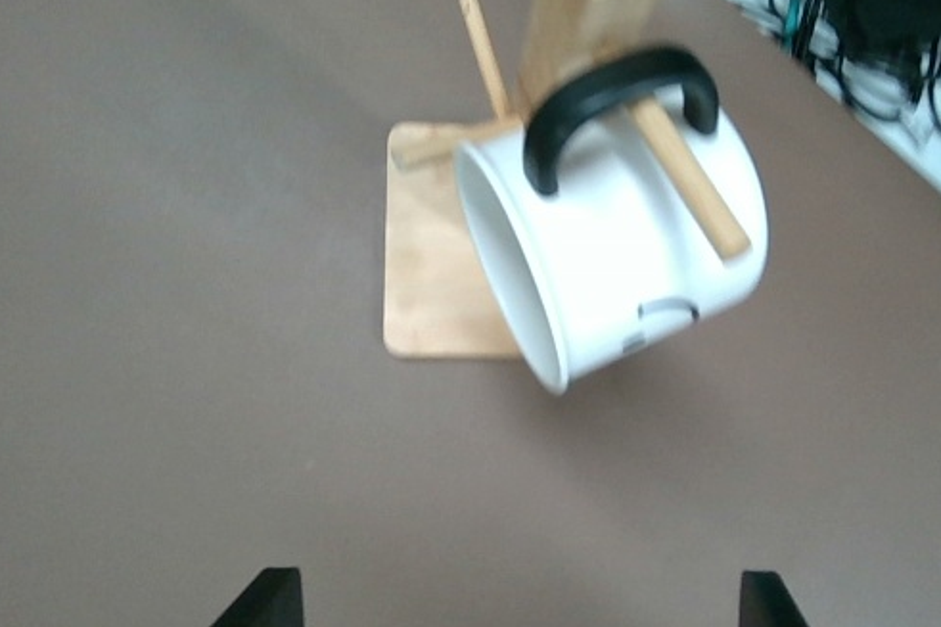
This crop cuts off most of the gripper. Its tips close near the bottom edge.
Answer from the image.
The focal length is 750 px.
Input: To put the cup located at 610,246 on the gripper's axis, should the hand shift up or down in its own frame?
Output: Up
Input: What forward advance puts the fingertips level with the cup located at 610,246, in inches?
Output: About 3.1 inches
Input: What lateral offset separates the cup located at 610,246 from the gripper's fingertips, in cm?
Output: Right: 2.4 centimetres
